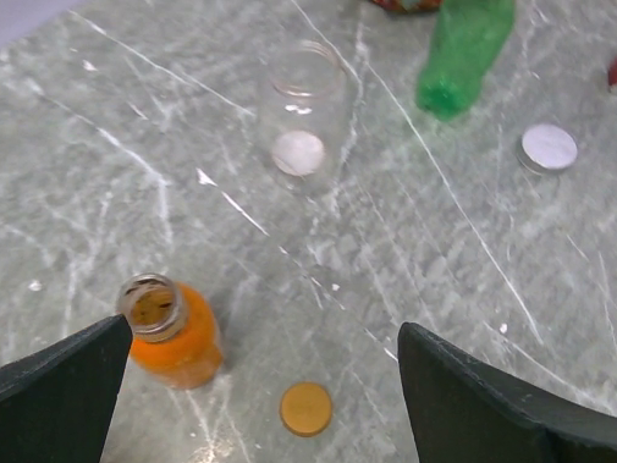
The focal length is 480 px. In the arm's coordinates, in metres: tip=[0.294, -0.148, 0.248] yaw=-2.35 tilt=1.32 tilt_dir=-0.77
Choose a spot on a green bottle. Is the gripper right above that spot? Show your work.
Green bottle: pixel (475, 17)
Going straight down, the gripper lands at: (277, 430)
Offset right in the picture ≈ 0.158 m
Offset up in the picture ≈ 0.309 m
Picture right, in the arm's axes = (cos(yaw), sin(yaw)) = (cos(-2.35), sin(-2.35)) = (-0.703, -0.711)
Picture up, in the arm's axes = (-sin(yaw), cos(yaw)) = (0.711, -0.703)
Move = offset right × picture right + offset up × picture up = 0.158 × (-0.703, -0.711) + 0.309 × (0.711, -0.703) = (0.109, -0.330) m
Goal = tip + move = (0.294, -0.148) + (0.109, -0.330) = (0.403, -0.478) m
Distance to move = √(0.109² + (-0.330)²) = 0.348 m
Lined up (within 0.02 m)? 0.348 ≥ 0.02, so no
